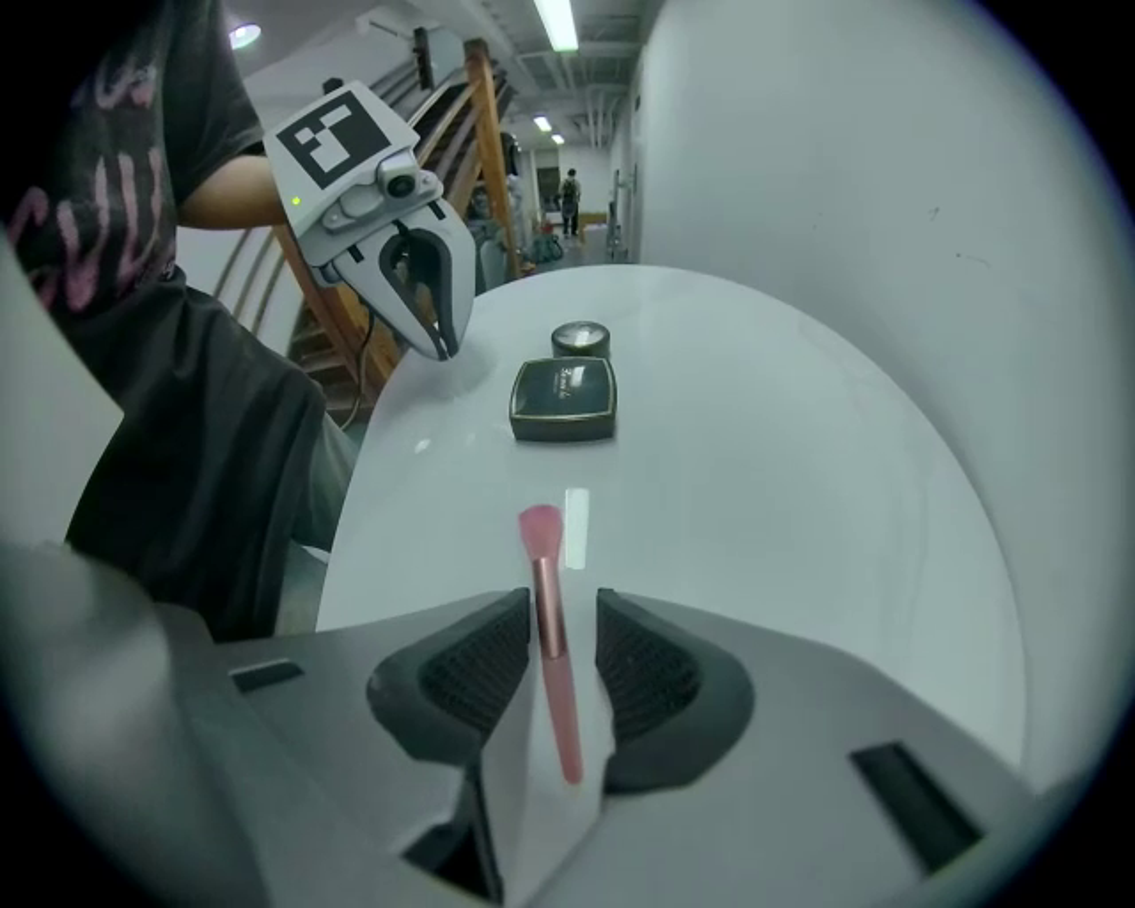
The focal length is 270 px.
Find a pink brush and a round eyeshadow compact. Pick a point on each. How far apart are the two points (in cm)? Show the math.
Pink brush: at (541, 525), depth ≈ 12.5 cm
Round eyeshadow compact: at (577, 339), depth ≈ 20.4 cm
Offset in the image plane ≈ 12.8 cm
Depth offset = 20.4 − 12.5 = 7.9 cm
Distance = √(offset in the image plane² + depth offset²) = √(12.8² + 7.9²) = 15.0 cm
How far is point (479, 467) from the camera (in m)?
0.157
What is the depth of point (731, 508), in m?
0.129
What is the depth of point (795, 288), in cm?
46.9
